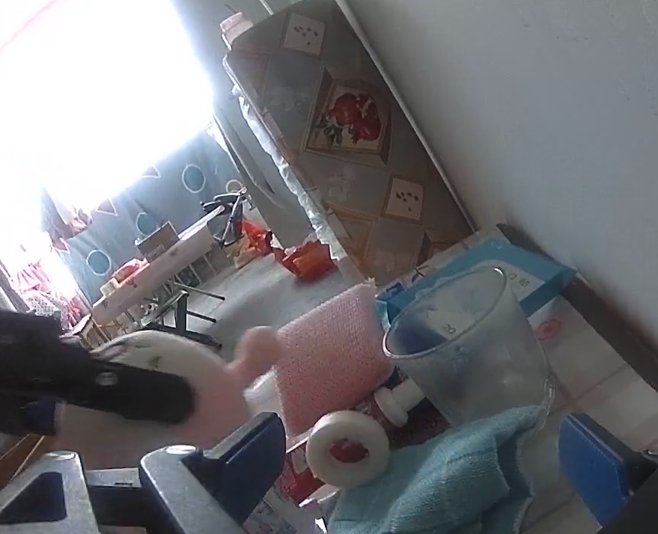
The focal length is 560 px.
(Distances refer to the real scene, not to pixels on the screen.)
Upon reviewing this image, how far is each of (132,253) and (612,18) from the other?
14.037 ft

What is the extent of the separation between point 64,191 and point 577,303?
4139mm

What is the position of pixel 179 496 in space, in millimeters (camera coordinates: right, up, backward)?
(-24, -34, -78)

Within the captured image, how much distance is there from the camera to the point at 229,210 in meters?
3.281

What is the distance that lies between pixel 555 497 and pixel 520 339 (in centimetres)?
8.3

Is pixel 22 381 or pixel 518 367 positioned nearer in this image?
pixel 22 381

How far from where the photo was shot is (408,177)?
0.818 m

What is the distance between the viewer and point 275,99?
78.6cm

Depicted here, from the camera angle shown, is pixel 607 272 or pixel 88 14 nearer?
pixel 607 272

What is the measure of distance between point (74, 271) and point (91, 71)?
1.513 m

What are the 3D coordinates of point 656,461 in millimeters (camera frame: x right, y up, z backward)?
(54, -33, -79)

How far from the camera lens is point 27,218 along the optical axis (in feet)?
12.256

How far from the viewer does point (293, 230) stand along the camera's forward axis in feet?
9.026

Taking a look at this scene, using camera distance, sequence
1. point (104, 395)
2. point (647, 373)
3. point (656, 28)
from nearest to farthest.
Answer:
point (656, 28) → point (104, 395) → point (647, 373)

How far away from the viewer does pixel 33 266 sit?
3730 mm

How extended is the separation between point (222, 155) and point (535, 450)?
12.844 feet

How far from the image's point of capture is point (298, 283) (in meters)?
2.562

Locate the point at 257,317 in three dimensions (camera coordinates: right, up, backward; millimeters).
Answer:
(-327, -224, -2508)

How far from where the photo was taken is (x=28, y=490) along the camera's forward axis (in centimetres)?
7.5

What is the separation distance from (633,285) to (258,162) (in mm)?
2521

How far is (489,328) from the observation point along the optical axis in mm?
254

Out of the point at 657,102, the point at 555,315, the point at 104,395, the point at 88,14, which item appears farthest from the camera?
the point at 88,14

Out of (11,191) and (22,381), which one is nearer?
(22,381)
